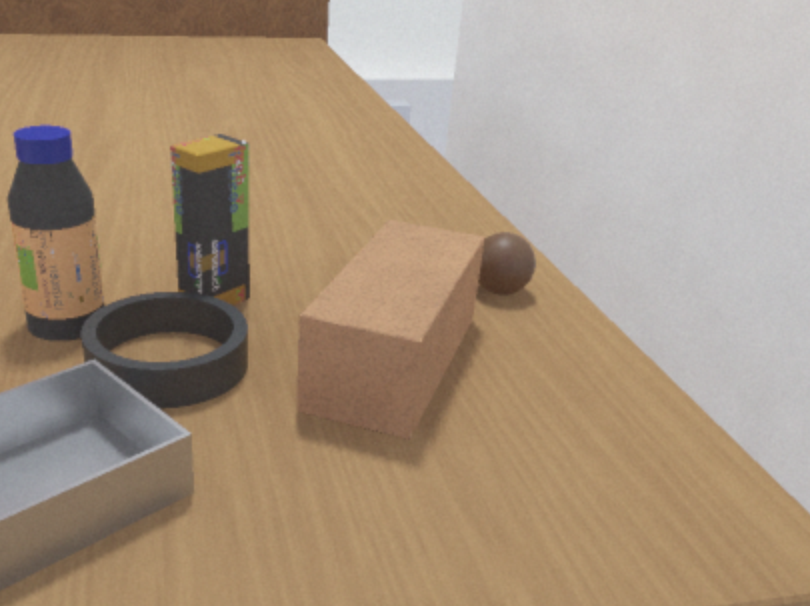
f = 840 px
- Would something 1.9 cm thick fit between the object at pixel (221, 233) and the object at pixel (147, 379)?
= no
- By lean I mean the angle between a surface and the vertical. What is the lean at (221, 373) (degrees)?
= 0
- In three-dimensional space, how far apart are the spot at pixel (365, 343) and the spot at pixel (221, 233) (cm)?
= 15.2
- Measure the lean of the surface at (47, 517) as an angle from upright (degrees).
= 0
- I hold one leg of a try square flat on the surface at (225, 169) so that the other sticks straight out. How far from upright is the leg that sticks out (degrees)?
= 90
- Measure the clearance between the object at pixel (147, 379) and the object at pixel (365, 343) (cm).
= 4.1
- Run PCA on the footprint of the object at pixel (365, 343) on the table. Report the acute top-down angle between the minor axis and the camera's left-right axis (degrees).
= 14
